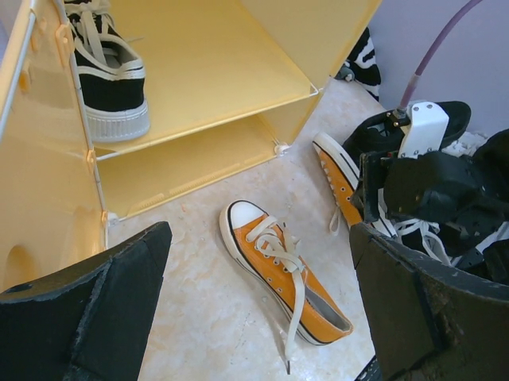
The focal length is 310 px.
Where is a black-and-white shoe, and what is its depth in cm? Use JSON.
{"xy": [110, 67], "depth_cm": 30.9}
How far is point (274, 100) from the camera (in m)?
0.450
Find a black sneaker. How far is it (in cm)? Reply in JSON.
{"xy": [370, 136], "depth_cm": 58.9}
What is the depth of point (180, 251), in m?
0.456
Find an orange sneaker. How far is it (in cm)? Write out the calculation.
Location: (258, 241)
Edges: (226, 207), (317, 345)
Apparent span = sqrt((317 - 226)^2 + (345 - 207)^2) = 165 px
Real span: about 23.4 cm
Depth = focal length * real span / apparent span = 310 * 23.4 / 165 = 44.0 cm
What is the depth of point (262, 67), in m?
0.482
